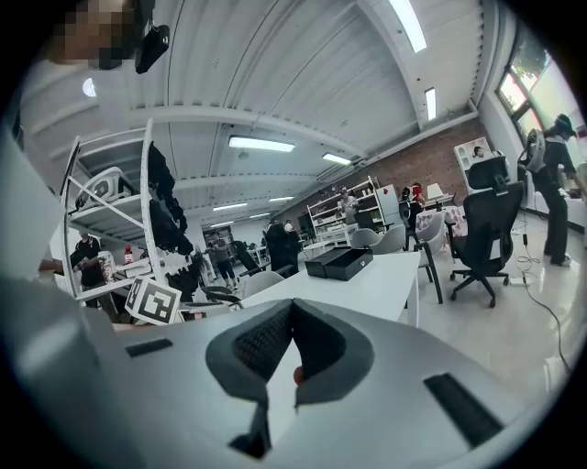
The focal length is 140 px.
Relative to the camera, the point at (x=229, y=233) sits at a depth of 4.6 m.
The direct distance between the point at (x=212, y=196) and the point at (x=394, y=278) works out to 4.7 m.
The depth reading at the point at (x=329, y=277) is 0.6 m.
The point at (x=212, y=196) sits 3.9 m from the camera.
